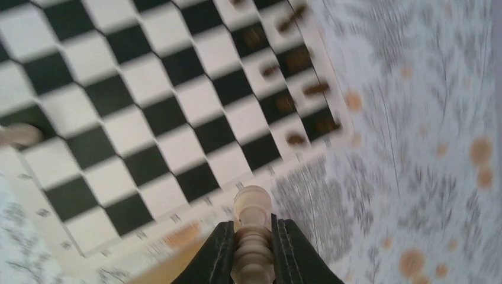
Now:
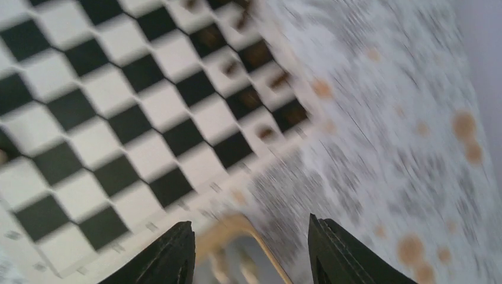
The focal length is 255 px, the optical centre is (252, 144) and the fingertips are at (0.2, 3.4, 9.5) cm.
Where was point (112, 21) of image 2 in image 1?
[158, 9]
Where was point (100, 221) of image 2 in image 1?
[127, 208]
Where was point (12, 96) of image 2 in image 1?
[52, 75]
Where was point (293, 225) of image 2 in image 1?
[308, 229]
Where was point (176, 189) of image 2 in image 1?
[203, 184]
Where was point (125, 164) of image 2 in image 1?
[156, 155]
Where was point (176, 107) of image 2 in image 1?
[211, 104]
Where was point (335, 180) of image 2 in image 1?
[352, 191]
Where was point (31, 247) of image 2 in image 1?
[59, 225]
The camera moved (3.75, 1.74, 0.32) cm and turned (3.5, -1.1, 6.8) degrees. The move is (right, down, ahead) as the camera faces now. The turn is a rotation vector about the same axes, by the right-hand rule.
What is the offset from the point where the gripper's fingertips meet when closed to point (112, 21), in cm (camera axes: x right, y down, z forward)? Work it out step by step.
In image 1: (158, 9)
Lens distortion: small
Corrected for the turn = (158, 9) rotated by (-3.5, 1.1, -6.8) degrees = (152, 40)
Parallax in x = 152 − 112 = 40 px
Pixels from centre = 152 − 252 = -100 px
Depth = (focal length × move right − pixels from centre × move ahead) / parallax = (255 × 3.75 − (-100) × 0.32) / 40 = (956.25 − (-32)) / 40 = 988.25 / 40 = 24.7 cm
Right of the camera ≈ -13.7 cm
Down from the camera ≈ -12.0 cm
Offset = (right, down, depth) − fingertips = (-13.7, -12.0, 24.7) − (0.2, 3.4, 9.5) = (-13.9, -15.4, 15.2) cm
Would the fingertips close on that exact spot? no
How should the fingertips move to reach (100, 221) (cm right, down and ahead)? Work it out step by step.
In image 1: (127, 208)
Lens distortion: small
Corrected for the turn = (127, 208) rotated by (-3.5, 1.1, -6.8) degrees = (140, 238)
Parallax in x = 140 − 100 = 40 px
Pixels from centre = 140 − 252 = -112 px
Depth = (focal length × move right − pixels from centre × move ahead) / parallax = (255 × 3.75 − (-112) × 0.32) / 40 = (956.25 − (-35.84)) / 40 = 992.09 / 40 = 24.8 cm
Right of the camera ≈ -14.9 cm
Down from the camera ≈ 7.6 cm
Offset = (right, down, depth) − fingertips = (-14.9, 7.6, 24.8) − (0.2, 3.4, 9.5) = (-15.1, 4.2, 15.3) cm
Would the fingertips close on that exact spot? no
